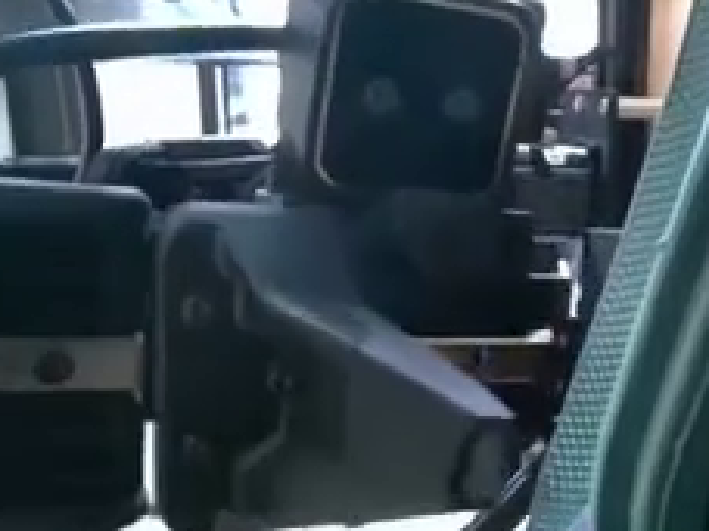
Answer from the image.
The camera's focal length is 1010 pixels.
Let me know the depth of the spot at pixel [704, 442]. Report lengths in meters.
0.08
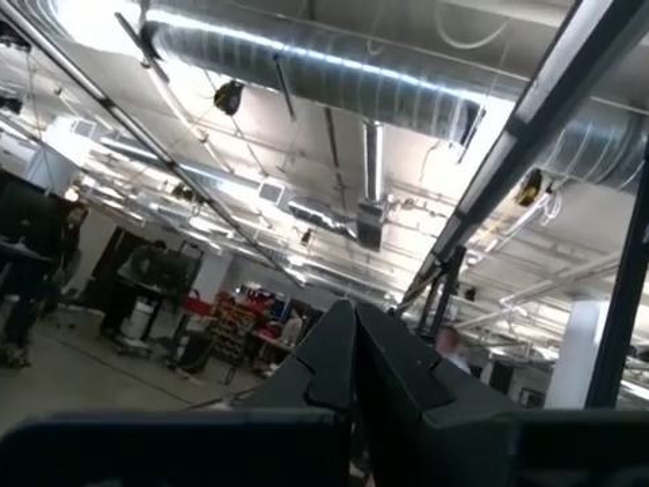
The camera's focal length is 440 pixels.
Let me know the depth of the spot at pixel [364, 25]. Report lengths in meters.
2.67
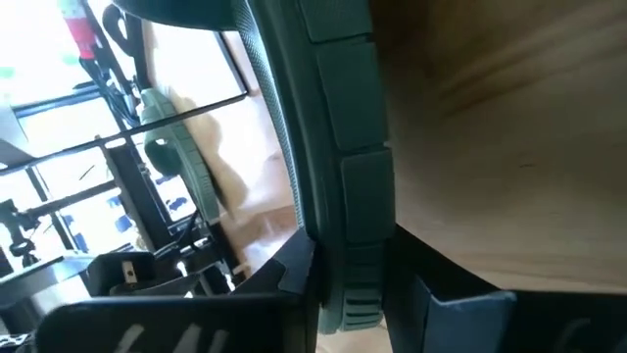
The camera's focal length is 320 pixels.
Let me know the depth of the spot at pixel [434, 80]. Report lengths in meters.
0.11
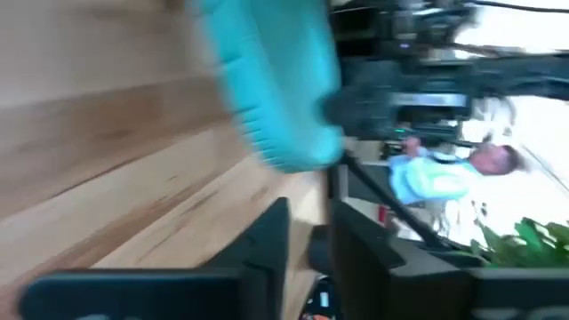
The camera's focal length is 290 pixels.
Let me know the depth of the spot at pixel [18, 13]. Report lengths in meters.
0.12
